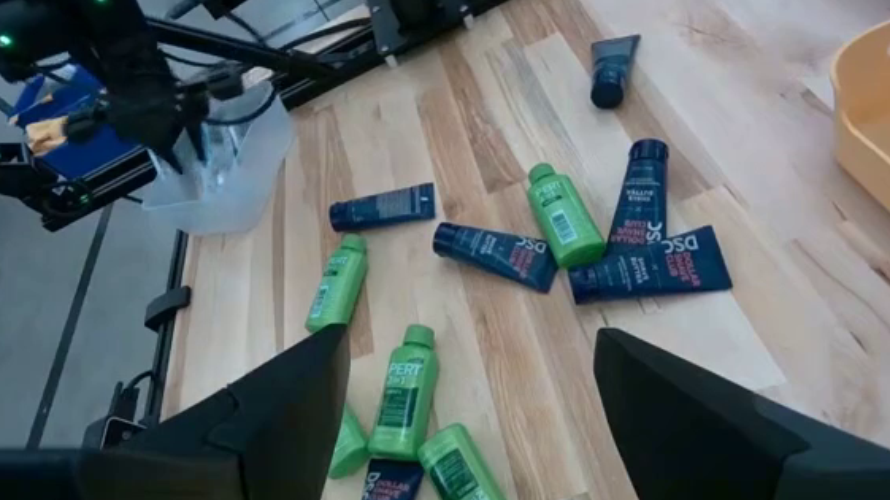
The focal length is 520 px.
What depth would a depth sensor at the camera report for the green bottles? -> 0.376 m
Would you mind estimating how wide one of the green bottles is? -> 0.036 m
Tell me the actual length of one of the green bottles. -> 0.100 m
What is the distance between the camera and the navy tubes? -> 0.355 m
